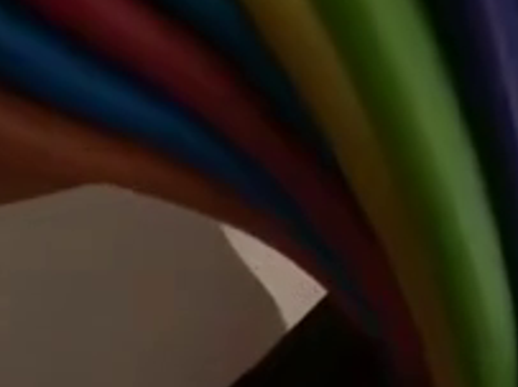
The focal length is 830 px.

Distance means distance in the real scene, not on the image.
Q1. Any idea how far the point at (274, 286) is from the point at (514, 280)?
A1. approx. 16.1 cm

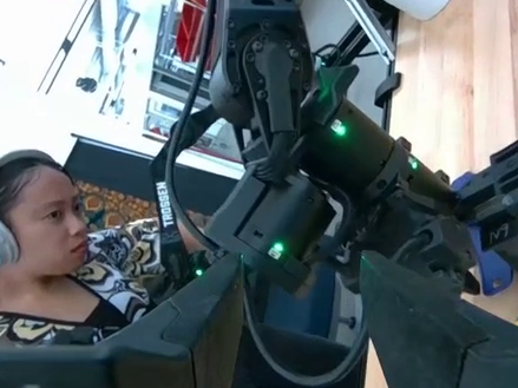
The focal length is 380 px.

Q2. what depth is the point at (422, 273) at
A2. approx. 22.9 cm

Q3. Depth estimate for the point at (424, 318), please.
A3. approx. 7.1 cm

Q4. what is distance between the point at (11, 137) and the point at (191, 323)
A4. approx. 356.6 cm

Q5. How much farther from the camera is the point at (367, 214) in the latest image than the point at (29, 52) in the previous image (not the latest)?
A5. 19.9 cm

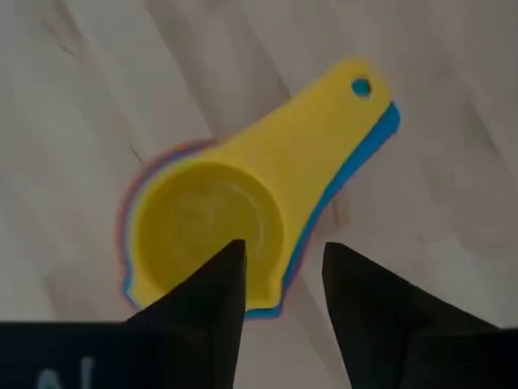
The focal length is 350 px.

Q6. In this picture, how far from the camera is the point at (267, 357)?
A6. approx. 20.6 cm

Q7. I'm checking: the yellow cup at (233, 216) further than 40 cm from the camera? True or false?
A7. false

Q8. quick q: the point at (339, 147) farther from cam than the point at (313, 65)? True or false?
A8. false

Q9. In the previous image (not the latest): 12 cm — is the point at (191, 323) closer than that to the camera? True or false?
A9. true

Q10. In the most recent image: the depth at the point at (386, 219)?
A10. approx. 20.7 cm

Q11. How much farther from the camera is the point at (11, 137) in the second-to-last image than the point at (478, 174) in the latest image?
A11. 282.5 cm

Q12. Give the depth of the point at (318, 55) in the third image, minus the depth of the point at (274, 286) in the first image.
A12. -3.1 cm

